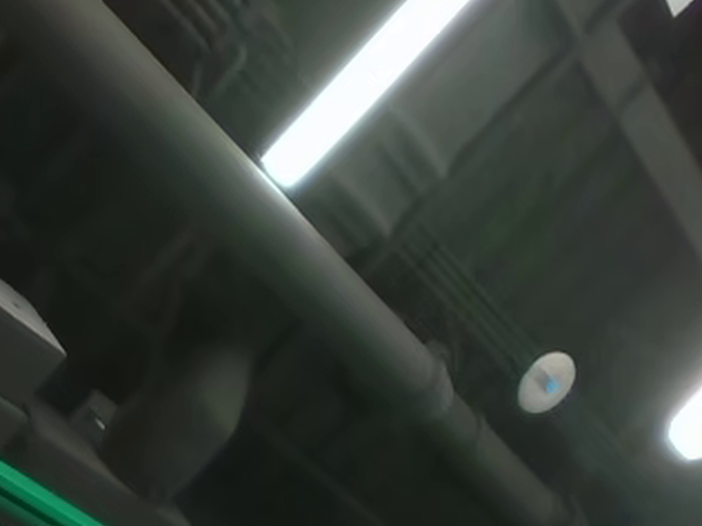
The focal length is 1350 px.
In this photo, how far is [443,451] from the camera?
13.053 ft

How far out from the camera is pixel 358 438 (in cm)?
410.6

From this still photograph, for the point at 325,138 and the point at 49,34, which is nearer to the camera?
the point at 49,34

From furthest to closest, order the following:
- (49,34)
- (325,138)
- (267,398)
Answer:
(267,398), (325,138), (49,34)

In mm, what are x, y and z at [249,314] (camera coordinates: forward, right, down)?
(3267, -244, 123)

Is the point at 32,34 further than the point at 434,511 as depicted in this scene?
No

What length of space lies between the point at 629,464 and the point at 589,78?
5.278 feet

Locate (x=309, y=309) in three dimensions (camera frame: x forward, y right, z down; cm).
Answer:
(295.8, -8.9, 10.2)

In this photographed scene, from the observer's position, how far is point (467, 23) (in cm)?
315.7

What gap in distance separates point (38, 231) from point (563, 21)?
1331 mm

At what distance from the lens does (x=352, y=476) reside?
4181 millimetres

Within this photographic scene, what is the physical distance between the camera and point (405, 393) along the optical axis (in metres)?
3.304

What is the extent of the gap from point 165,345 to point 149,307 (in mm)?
109

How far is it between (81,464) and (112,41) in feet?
2.949

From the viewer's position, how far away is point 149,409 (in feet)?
10.052

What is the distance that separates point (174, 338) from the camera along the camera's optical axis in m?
3.187

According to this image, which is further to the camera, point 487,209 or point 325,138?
point 487,209

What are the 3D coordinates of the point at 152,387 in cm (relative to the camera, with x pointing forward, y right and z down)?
(310.6, -46.1, 28.8)

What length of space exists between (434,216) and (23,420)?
1600 mm

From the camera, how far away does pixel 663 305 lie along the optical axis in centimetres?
457.8

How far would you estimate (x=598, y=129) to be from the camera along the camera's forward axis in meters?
4.032

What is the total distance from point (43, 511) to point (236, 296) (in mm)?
876

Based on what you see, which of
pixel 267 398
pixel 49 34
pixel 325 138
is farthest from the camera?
pixel 267 398
